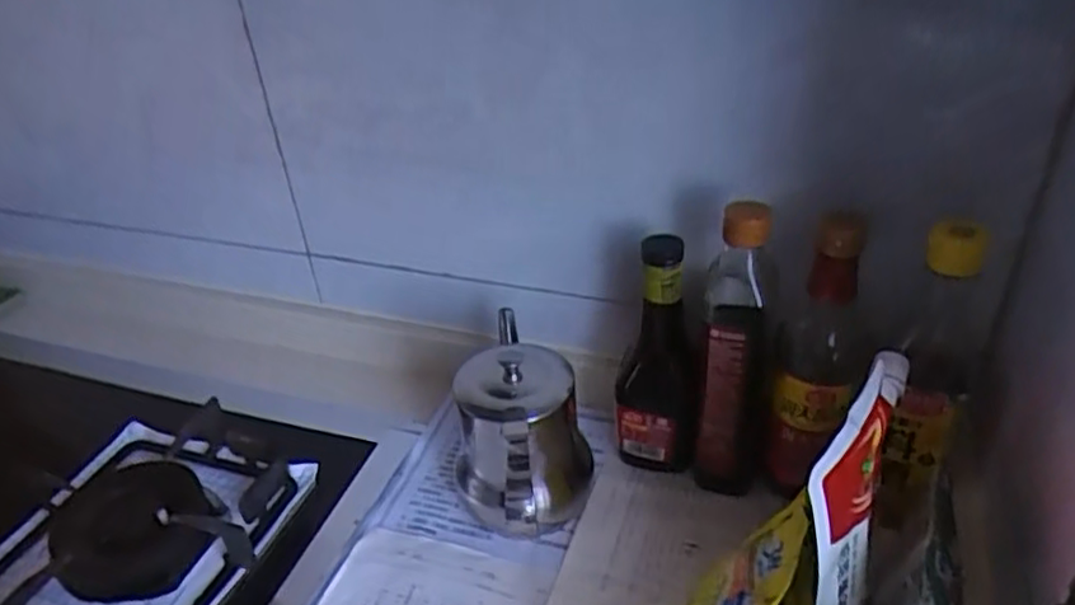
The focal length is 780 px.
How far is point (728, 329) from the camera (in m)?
0.567
